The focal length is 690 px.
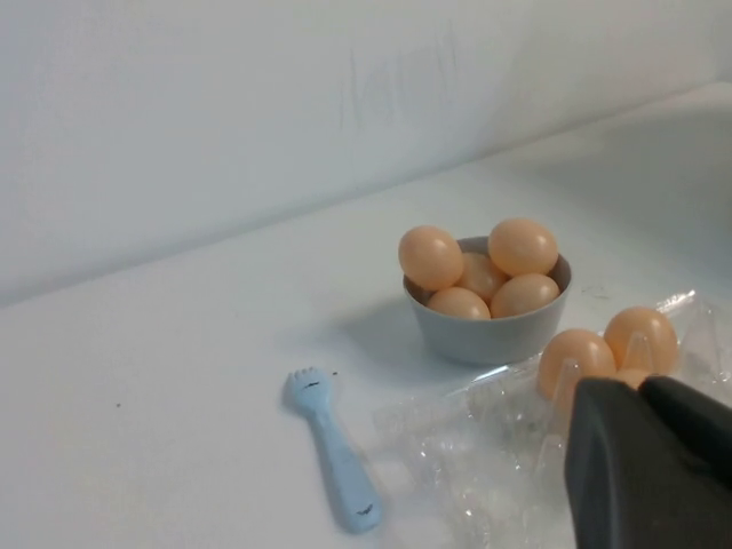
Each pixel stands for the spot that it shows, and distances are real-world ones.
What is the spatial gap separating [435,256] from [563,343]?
0.397 feet

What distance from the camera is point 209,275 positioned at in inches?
26.59

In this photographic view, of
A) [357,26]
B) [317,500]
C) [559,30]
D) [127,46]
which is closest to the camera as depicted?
[317,500]

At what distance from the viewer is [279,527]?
1.287ft

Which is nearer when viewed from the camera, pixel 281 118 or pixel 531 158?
pixel 281 118

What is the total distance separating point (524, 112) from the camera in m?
0.853

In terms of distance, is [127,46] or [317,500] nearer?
[317,500]

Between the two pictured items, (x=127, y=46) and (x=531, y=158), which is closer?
(x=127, y=46)

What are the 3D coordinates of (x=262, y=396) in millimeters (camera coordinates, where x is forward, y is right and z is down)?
(497, -76, 82)

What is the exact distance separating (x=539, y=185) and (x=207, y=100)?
14.18 inches

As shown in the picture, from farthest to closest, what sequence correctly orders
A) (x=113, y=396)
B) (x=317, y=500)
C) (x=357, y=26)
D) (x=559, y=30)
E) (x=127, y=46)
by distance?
(x=559, y=30)
(x=357, y=26)
(x=127, y=46)
(x=113, y=396)
(x=317, y=500)

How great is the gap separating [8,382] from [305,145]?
14.18 inches

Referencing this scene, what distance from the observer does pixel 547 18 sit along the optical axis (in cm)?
80.4

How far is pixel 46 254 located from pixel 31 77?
0.166 m

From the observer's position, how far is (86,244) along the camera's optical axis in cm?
67.6

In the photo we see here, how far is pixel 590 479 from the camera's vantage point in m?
0.106

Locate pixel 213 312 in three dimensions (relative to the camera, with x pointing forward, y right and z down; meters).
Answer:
(0.610, -0.136, 0.028)

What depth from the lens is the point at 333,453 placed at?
42.9 cm

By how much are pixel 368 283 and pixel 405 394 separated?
0.163 metres

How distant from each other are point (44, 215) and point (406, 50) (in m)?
0.396

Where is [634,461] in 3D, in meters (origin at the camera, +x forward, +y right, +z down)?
(0.084, 0.032, 0.022)

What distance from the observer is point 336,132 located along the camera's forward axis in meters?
0.745

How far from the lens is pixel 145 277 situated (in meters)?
0.693
